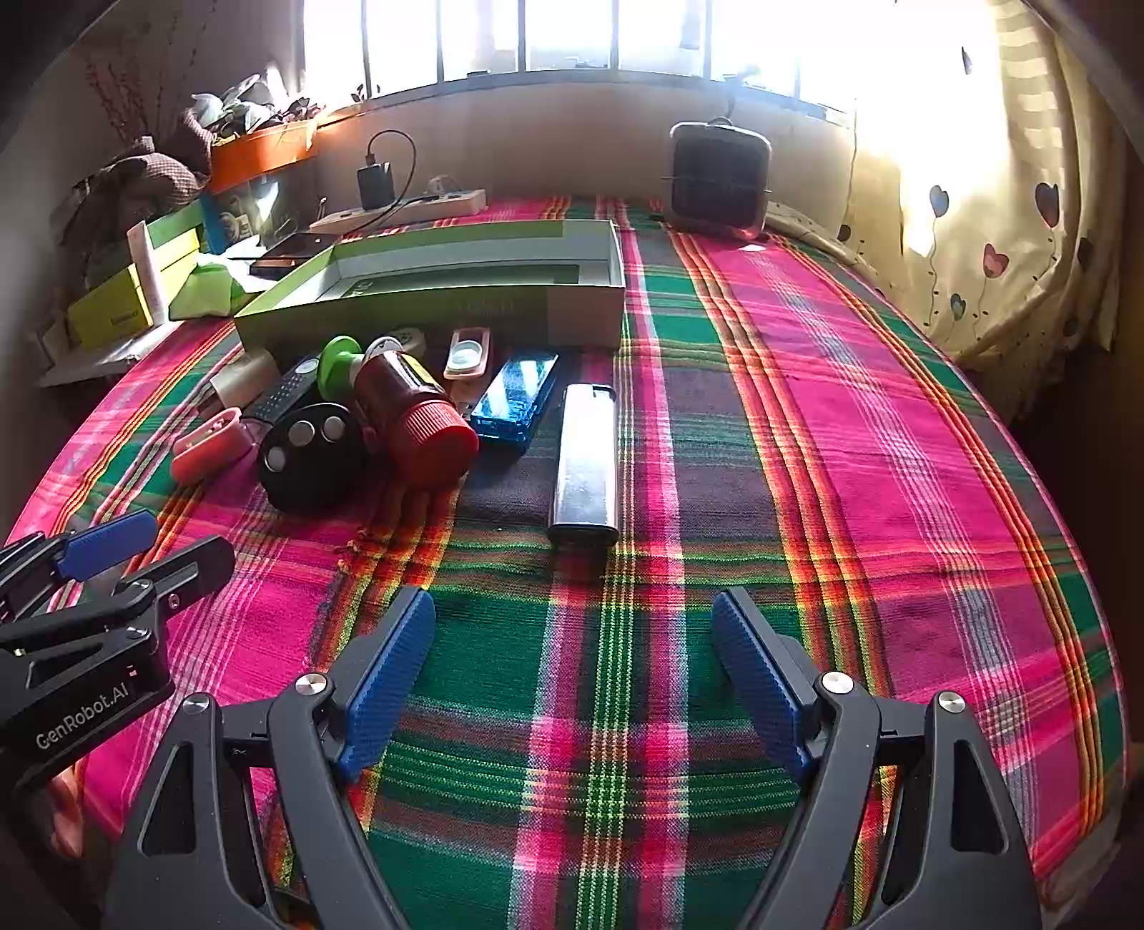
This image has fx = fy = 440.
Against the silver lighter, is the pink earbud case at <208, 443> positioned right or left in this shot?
Left.
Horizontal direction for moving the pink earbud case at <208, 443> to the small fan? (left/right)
Right.
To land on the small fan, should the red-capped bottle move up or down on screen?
Up.
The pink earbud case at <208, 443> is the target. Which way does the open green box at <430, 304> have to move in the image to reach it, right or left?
Left.
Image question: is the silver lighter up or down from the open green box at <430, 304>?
Down.
